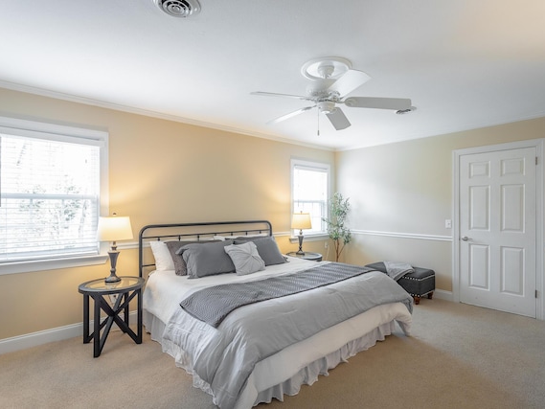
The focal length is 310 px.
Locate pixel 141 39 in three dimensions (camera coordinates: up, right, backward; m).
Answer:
(1.18, -0.94, -2.26)

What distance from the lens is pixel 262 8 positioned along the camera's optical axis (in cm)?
186

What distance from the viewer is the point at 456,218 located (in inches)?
180

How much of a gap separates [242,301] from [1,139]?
9.24 feet

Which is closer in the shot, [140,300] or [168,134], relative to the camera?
[140,300]

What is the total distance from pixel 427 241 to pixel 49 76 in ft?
17.3

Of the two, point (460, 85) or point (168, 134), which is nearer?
point (460, 85)

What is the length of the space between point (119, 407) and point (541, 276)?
4.79m

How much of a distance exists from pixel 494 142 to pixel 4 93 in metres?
5.77

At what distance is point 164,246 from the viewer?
148 inches

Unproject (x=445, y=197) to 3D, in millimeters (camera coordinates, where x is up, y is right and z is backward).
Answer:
(104, 2670, -4690)

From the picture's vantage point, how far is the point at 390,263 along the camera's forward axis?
4.91 metres

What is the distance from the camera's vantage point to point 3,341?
3.06 meters

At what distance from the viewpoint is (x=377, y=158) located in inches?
219

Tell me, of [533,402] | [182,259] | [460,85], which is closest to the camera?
[533,402]

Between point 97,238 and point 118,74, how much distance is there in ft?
5.48

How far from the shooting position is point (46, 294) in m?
3.28

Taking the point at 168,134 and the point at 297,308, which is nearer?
the point at 297,308

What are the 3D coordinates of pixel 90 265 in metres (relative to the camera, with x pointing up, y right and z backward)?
(-0.68, -2.02, -3.53)

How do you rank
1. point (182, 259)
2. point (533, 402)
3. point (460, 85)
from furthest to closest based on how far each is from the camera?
point (182, 259) > point (460, 85) > point (533, 402)

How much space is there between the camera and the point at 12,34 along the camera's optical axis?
2.24 meters

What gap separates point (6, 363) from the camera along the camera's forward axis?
9.43 feet

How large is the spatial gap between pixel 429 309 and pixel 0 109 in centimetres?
546
